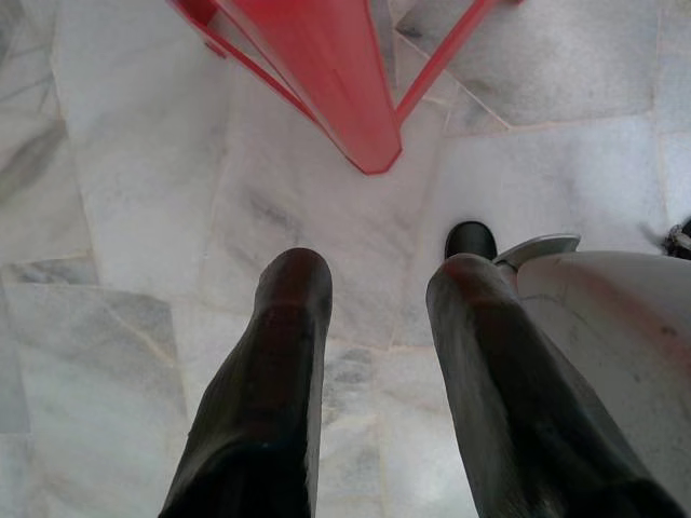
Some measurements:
need distance the point at (661, 200) to the point at (175, 36)
Use cm. Roughly is fine. -> Approx. 73 cm
What's the length of the vector from the point at (231, 155) to the point at (103, 116), in cm? Roughly is fine. -> Approx. 23 cm
Depth check: which is nearer the camera, the point at (661, 200) or the point at (138, 194)? -> The point at (661, 200)
